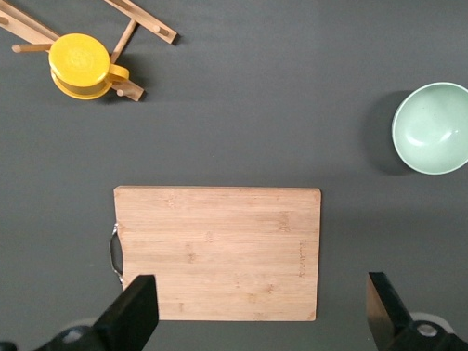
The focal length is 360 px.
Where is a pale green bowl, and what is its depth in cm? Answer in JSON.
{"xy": [438, 123], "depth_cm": 56.0}
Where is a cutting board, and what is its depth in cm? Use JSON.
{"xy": [230, 253], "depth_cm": 59.8}
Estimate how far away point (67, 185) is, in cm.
58.1
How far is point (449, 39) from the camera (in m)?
0.545
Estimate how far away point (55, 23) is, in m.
0.529
